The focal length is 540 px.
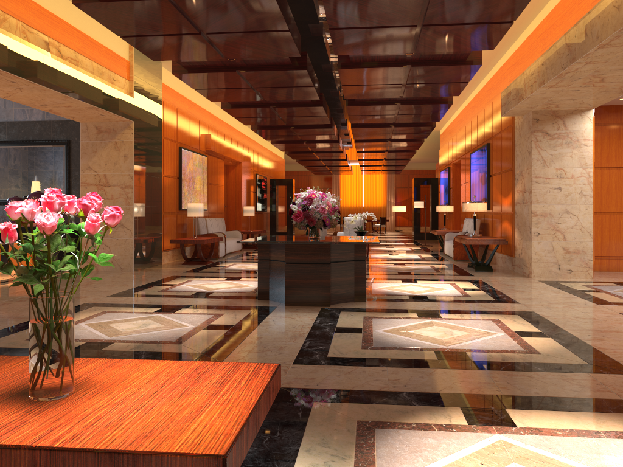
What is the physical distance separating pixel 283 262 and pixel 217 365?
449cm

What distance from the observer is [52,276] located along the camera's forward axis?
1.45 m

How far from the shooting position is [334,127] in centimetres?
1477

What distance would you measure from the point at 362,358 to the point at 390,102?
797 cm

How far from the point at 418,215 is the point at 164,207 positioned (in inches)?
504

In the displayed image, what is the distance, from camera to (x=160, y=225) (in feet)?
36.3

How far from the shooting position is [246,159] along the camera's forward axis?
1837cm

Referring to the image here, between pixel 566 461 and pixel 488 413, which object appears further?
pixel 488 413

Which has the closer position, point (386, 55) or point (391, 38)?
point (391, 38)

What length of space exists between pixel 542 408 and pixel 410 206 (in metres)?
30.8

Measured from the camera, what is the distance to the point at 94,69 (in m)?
8.61

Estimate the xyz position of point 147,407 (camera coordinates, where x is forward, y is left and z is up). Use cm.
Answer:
(145, 44, -53)

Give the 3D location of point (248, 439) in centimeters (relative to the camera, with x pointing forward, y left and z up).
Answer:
(137, 16, -58)

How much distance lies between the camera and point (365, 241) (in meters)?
6.09

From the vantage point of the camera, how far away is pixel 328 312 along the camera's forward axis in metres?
5.77

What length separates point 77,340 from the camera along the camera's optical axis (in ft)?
14.7

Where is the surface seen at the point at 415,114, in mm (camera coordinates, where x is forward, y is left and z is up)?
(12114, -2345, 2188)

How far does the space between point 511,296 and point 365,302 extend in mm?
1963

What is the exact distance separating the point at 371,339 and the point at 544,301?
2.97 metres

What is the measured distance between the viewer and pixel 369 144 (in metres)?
17.3

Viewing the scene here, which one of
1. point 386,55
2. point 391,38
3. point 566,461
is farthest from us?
point 386,55

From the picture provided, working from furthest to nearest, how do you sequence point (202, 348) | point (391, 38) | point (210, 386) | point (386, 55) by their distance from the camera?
point (386, 55)
point (391, 38)
point (202, 348)
point (210, 386)

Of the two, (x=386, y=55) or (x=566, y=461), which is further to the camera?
(x=386, y=55)
